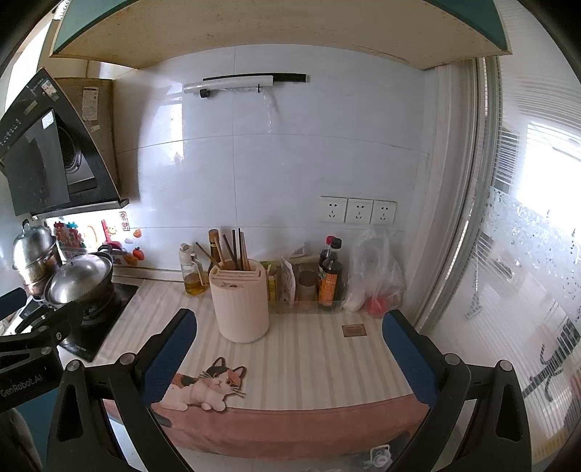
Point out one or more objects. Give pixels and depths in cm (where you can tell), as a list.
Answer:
- plastic bag (374, 276): 64.4 cm
- pink cloth (290, 428): 37.7 cm
- window wall (471, 254)

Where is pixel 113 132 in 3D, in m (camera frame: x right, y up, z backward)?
(-0.610, 0.397, -0.521)

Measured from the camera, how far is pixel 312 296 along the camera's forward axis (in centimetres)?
69.7

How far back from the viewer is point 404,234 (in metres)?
0.740

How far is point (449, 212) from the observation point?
54.0 cm

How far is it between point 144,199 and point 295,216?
534 mm

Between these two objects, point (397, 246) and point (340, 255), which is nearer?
point (340, 255)

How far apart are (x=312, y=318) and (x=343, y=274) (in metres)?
0.170

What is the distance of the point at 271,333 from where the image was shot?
2.062ft

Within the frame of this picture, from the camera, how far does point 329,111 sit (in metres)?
0.548

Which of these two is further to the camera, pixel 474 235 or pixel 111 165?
pixel 111 165

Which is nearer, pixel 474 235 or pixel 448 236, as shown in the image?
pixel 474 235

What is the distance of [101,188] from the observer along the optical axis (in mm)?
522

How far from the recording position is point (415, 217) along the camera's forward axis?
0.660 m

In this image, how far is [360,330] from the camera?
0.641 metres

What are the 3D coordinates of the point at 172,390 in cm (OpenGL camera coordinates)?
(-29.5, -35.9, -42.4)

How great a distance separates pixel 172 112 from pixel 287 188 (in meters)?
0.441

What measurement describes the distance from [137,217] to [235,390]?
670 mm
